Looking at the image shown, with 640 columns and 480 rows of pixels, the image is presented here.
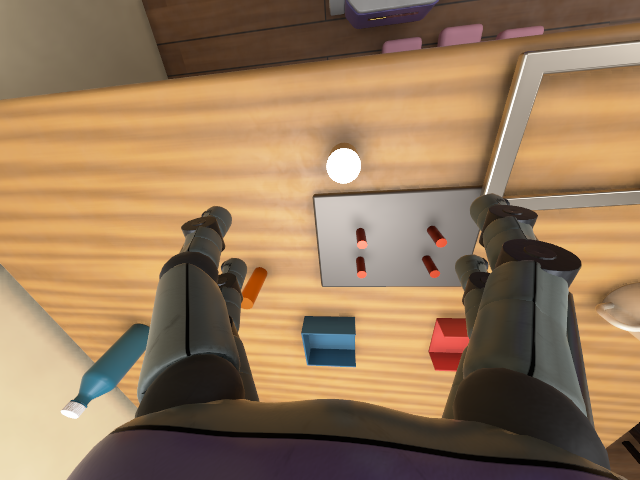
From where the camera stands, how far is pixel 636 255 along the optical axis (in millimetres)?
389

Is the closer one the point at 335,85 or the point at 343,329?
the point at 335,85

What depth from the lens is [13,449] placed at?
22.79 inches

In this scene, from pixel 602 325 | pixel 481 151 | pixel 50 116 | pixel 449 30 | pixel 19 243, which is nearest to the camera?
pixel 481 151

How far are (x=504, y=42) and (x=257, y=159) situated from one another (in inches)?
14.06

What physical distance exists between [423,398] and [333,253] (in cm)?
58.2

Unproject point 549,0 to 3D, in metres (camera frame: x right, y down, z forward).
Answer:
(0.896, -0.935, 0.878)

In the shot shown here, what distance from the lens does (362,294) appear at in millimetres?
489

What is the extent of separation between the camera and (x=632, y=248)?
1.259 feet

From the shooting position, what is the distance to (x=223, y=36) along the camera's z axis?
3.354 feet

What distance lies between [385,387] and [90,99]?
0.902 metres

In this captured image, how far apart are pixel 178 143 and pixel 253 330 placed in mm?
452

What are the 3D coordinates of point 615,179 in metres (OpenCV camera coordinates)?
(0.439, -0.090, 0.334)

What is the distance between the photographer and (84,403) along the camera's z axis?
46.7 centimetres

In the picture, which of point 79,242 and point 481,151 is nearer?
point 481,151

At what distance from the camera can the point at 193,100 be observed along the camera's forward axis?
0.332 meters

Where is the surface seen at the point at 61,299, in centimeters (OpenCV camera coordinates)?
(-68.0, 15.7, 59.1)

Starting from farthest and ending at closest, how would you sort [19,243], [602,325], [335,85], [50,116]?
[19,243] > [602,325] > [50,116] > [335,85]

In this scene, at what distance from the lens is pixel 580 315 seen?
18.27 inches

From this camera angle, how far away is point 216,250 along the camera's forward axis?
3.81 inches

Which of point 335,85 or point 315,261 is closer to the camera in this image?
point 335,85

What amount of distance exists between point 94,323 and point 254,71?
2.573 feet

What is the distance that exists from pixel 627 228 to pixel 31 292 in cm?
128.7
